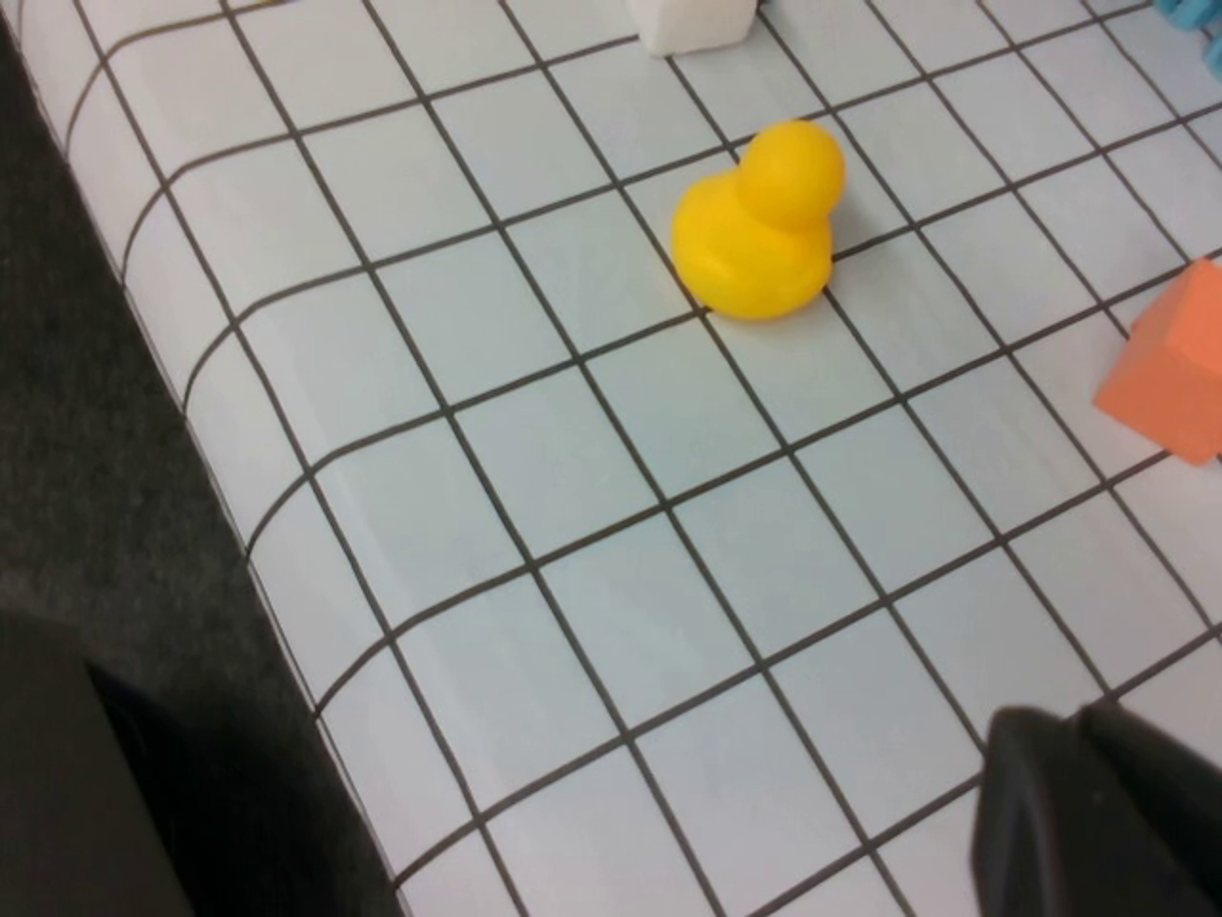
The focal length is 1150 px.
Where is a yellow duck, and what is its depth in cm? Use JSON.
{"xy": [764, 226], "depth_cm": 38.0}
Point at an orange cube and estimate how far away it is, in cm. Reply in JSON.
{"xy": [1177, 373], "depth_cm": 38.2}
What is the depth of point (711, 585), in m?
0.360
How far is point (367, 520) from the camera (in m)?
0.347
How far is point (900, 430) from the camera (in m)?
0.399
